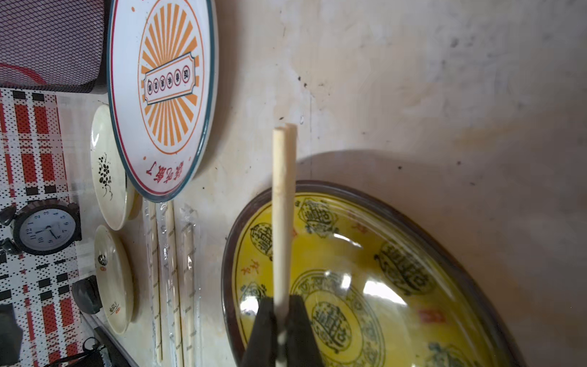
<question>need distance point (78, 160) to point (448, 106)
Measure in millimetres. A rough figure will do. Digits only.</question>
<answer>661</answer>
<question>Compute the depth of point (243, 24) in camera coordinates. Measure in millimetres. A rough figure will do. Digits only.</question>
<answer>154</answer>
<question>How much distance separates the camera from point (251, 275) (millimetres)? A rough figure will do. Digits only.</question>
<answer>165</answer>
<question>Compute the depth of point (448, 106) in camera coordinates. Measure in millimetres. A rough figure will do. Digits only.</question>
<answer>97</answer>
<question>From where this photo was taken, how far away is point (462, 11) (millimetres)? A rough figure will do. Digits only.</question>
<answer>92</answer>
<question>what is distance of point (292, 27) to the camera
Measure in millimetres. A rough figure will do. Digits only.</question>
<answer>136</answer>
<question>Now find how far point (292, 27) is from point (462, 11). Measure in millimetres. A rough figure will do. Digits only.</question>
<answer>80</answer>
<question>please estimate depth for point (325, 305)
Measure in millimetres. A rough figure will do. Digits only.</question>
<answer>131</answer>
